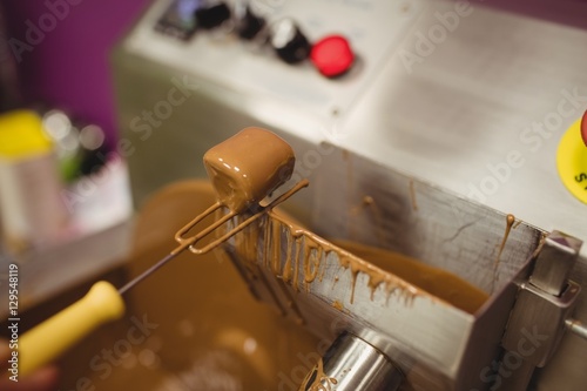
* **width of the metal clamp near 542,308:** 3.6 centimeters
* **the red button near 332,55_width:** 3.0 centimeters
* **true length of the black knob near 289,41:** 3.3 centimeters
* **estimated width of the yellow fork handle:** 1.6 centimeters
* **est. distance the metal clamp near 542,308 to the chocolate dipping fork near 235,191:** 17.0 centimeters
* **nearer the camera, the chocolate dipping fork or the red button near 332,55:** The chocolate dipping fork
